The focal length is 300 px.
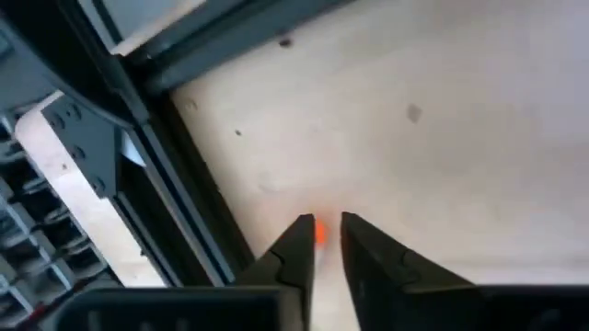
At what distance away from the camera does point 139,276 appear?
24.9cm

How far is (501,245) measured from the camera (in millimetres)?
119

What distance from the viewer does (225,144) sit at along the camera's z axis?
0.151 metres

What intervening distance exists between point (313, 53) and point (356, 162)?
4.7cm

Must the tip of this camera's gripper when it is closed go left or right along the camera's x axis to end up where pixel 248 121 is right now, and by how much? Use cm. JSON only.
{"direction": "left", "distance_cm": 3.3}

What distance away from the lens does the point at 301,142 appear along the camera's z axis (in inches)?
5.24

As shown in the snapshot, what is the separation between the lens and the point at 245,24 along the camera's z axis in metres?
0.100

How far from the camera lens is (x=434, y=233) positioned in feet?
0.421

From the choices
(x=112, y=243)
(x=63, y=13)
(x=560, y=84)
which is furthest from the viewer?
(x=112, y=243)

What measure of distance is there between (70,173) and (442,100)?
24.6 cm

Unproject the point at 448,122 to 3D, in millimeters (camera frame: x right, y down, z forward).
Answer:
(53, -16, 104)

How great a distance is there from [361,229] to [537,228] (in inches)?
2.92

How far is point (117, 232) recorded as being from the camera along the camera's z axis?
0.734ft

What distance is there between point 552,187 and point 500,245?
31 mm

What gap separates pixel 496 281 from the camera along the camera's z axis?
12.8 cm

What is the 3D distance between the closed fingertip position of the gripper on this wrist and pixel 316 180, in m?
0.033

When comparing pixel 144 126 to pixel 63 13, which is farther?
pixel 144 126

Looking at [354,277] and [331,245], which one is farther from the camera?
[331,245]

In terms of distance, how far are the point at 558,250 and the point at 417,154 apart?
63 millimetres

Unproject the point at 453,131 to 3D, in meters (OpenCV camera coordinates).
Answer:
(0.055, -0.013, 0.105)

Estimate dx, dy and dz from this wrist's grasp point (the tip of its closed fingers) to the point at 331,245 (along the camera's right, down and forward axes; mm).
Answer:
(8, 22, 47)

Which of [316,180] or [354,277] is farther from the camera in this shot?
[316,180]

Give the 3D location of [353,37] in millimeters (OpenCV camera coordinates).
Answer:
(20, -46, 103)

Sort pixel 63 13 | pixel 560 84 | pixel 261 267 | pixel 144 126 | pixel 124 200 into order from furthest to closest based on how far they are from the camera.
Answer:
1. pixel 124 200
2. pixel 144 126
3. pixel 63 13
4. pixel 560 84
5. pixel 261 267

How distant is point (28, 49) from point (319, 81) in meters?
0.103

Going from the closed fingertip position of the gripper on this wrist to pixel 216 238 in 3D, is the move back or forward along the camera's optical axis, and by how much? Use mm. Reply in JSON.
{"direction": "forward", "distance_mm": 50}

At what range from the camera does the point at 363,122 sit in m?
0.117
